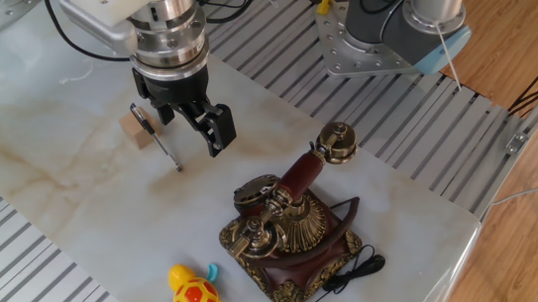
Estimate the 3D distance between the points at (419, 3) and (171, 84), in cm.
51.3
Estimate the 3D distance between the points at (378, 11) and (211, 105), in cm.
51.8
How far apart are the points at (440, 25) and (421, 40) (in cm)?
4.3
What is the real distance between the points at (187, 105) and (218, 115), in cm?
4.5
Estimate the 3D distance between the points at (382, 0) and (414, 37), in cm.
10.5
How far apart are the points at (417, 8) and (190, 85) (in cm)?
49.8
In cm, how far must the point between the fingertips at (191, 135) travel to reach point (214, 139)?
7.3
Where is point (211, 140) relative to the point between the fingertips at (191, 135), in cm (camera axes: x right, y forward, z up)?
3.7, -6.3, -1.2
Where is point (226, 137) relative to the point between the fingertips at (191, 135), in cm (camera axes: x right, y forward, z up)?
5.6, -6.8, -0.9
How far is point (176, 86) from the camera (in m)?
0.506
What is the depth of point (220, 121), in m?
0.544
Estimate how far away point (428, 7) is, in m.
0.792
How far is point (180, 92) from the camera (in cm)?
51.4
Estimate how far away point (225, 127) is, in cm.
55.8
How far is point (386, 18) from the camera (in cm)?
89.8
